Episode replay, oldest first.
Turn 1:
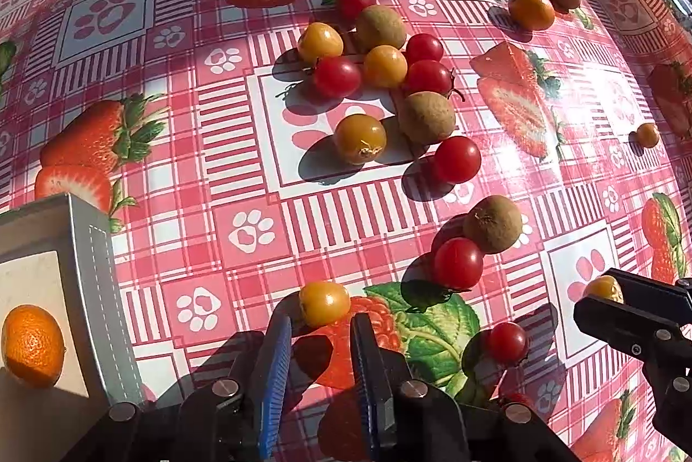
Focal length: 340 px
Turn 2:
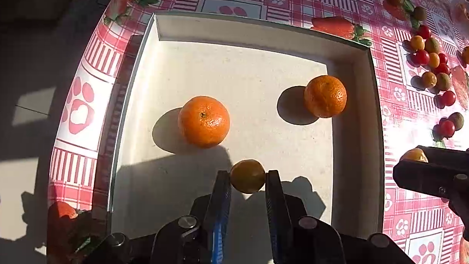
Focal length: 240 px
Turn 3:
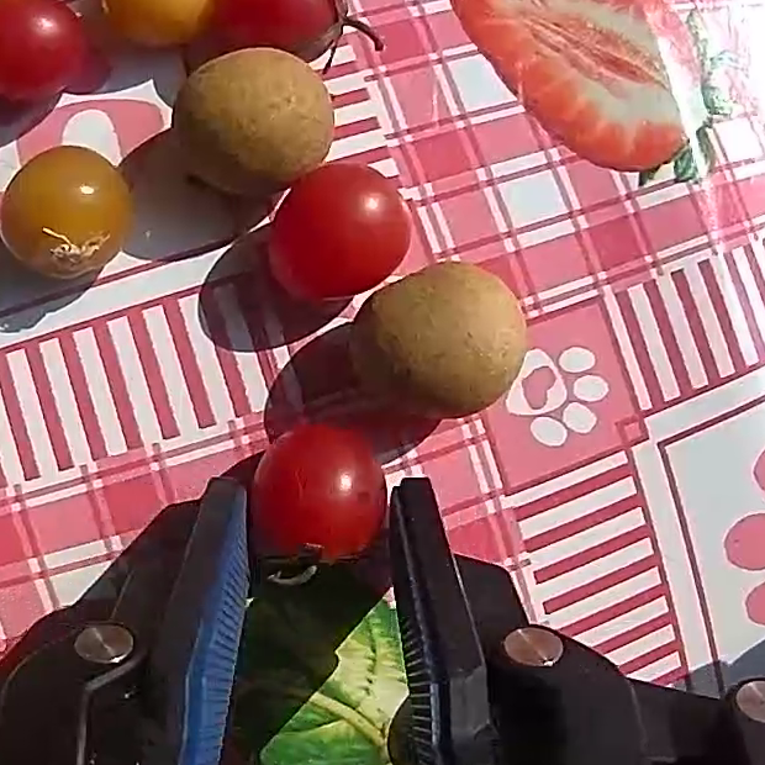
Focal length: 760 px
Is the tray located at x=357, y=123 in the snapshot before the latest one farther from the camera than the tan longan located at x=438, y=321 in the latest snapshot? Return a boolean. true
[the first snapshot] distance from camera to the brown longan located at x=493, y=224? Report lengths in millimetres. 134 mm
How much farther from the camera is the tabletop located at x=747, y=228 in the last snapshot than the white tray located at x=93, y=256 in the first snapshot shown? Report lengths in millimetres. 29 mm
